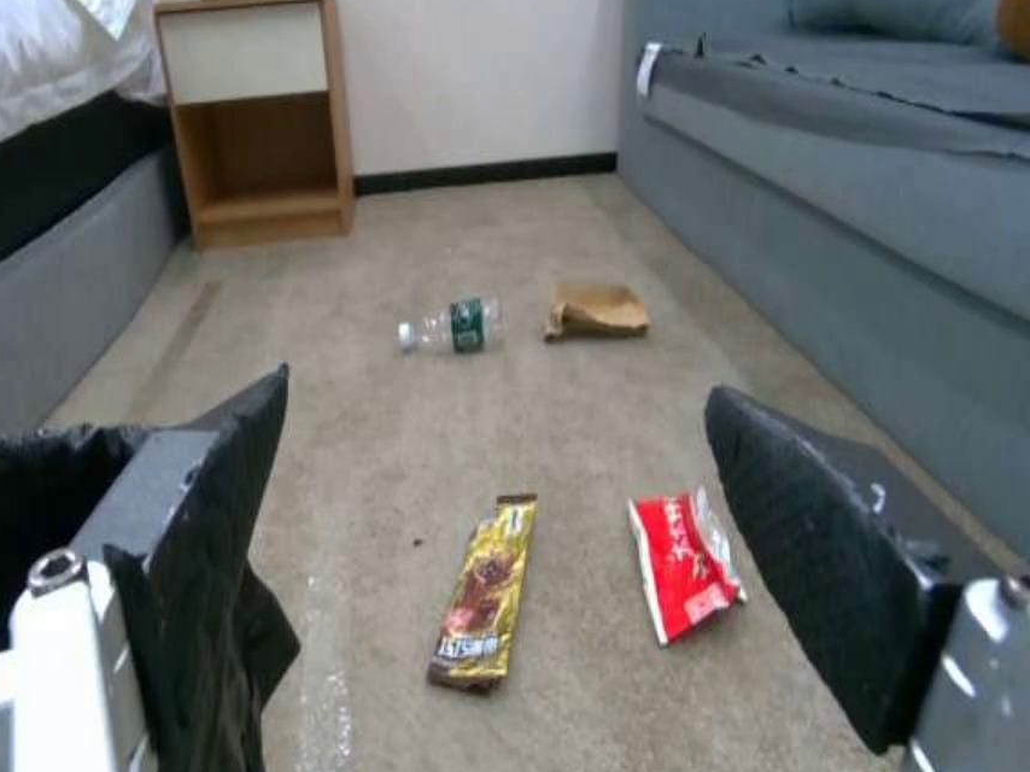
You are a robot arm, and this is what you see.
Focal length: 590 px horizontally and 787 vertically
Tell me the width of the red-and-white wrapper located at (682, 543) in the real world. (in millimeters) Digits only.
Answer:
103
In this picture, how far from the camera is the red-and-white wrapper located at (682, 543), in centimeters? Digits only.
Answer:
64.0
